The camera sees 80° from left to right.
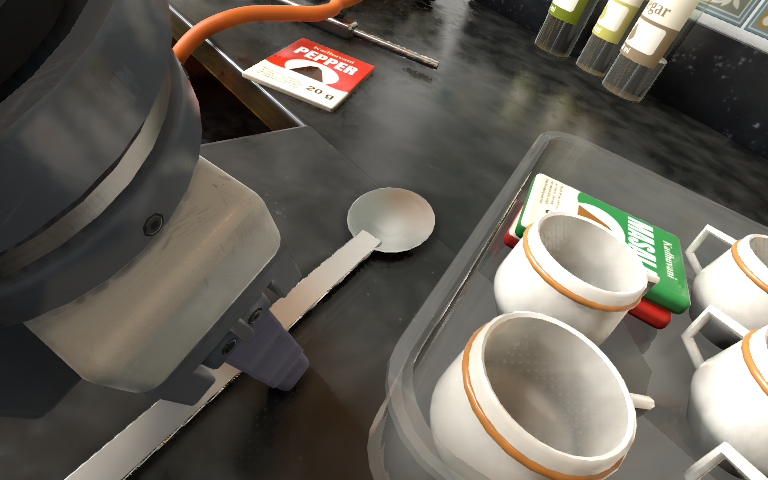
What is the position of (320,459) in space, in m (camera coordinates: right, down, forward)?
(-0.027, 0.092, 0.190)

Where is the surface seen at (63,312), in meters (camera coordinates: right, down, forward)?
(-0.049, 0.011, 0.070)

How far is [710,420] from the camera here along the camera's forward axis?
22.7cm

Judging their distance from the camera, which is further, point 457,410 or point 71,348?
point 457,410

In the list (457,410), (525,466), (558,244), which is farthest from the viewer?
(558,244)

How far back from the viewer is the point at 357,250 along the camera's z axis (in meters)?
0.278

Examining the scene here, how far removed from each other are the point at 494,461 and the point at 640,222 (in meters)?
0.266

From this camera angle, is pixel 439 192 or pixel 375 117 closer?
pixel 439 192

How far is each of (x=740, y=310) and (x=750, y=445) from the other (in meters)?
0.102

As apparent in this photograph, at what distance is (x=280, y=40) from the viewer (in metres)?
0.501

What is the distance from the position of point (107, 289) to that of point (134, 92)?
3.3cm

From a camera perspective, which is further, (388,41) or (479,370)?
(388,41)

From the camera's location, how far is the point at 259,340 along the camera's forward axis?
13.2 cm

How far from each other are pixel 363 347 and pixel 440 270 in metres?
0.084

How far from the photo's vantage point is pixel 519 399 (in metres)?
0.218

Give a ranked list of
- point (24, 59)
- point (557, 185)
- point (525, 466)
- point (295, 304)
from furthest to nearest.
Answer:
point (557, 185) → point (295, 304) → point (525, 466) → point (24, 59)

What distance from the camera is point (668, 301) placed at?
11.53 inches

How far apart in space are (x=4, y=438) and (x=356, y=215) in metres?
0.205

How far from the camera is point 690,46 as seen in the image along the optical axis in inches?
27.10

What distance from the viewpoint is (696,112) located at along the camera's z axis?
709 millimetres

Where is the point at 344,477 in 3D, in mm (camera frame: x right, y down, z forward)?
(-16, 98, 188)

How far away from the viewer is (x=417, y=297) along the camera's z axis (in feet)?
0.897

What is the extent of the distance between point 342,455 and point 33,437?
0.117 m
